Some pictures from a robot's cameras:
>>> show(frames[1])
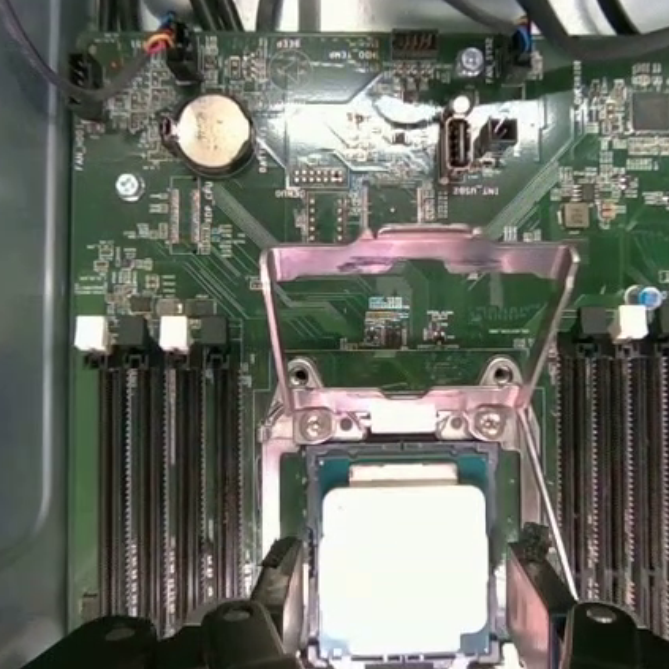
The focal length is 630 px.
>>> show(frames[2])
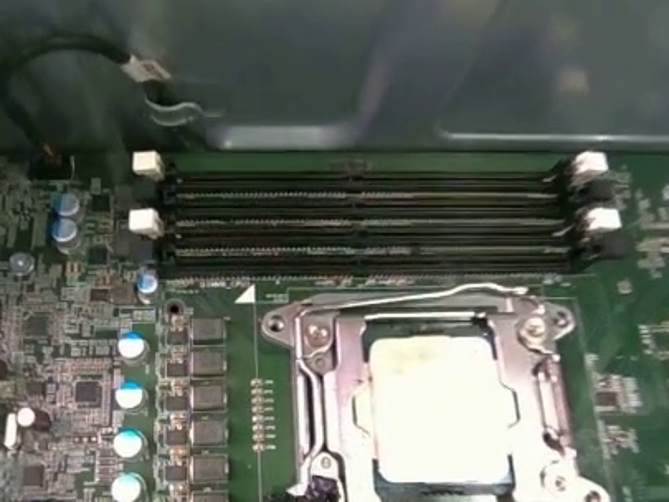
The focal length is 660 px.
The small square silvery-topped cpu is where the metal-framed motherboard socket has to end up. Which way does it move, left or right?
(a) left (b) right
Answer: b
